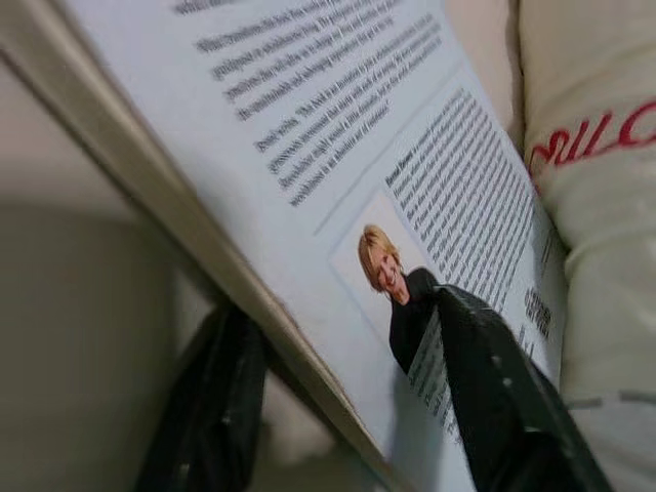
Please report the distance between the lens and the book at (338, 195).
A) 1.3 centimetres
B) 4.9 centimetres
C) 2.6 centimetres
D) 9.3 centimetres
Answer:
D
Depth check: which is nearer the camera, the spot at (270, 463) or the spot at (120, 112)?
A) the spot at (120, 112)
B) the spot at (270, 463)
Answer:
A
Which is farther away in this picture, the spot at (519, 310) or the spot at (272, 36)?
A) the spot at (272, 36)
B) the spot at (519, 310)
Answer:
B
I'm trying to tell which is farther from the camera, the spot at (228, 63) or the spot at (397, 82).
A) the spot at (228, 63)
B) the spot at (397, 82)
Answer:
B
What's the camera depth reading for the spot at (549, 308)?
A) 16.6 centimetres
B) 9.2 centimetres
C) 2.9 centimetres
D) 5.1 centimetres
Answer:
A
